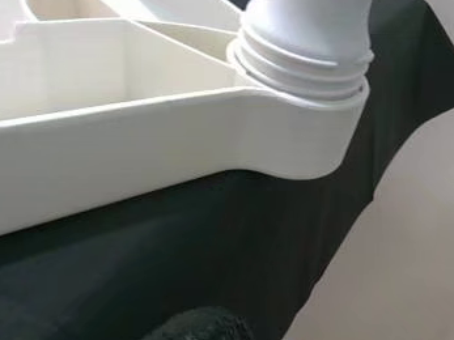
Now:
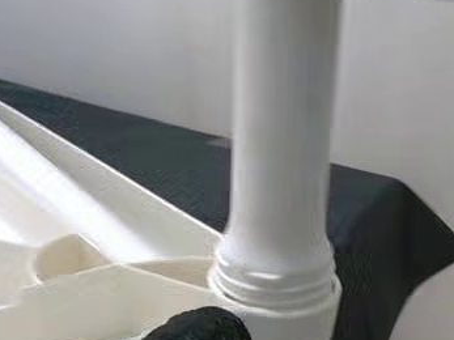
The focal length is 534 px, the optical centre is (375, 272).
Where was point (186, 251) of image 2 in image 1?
[202, 21]
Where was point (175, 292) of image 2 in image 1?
[191, 61]
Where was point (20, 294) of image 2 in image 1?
[17, 31]
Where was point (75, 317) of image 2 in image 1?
[80, 66]
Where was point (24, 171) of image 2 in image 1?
out of view
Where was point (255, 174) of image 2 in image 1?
out of view
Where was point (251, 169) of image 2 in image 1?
out of view
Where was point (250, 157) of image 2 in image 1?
out of view
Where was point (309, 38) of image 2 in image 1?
out of view
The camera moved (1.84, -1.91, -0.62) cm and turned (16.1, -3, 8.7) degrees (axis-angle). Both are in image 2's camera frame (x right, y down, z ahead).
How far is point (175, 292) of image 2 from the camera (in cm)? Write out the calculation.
Match in image 1: (191, 61)
Lens distortion: small
With the camera's turn undone = (191, 61) rotated by (-16.1, 3, -8.7) degrees = (215, 248)
Shift in y = 248 − 292 = -44 px
Pixels from centre = 248 − 272 = -24 px
Depth = (focal length × move down − pixels from centre × move ahead) ÷ shift = (534 × (-1.91) − (-24) × (-0.62)) ÷ (-44) = (-1019.94 − 14.88) ÷ (-44) = -1034.82 ÷ (-44) = 23.5 cm
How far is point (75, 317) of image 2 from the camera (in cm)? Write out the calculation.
Match in image 1: (80, 66)
Lens distortion: small
With the camera's turn undone = (80, 66) rotated by (-16.1, 3, -8.7) degrees = (115, 268)
Shift in y = 268 − 317 = -49 px
Pixels from centre = 268 − 272 = -4 px
Depth = (focal length × move down − pixels from centre × move ahead) ÷ shift = (534 × (-1.91) − (-4) × (-0.62)) ÷ (-49) = (-1019.94 − 2.48) ÷ (-49) = -1022.42 ÷ (-49) = 20.9 cm
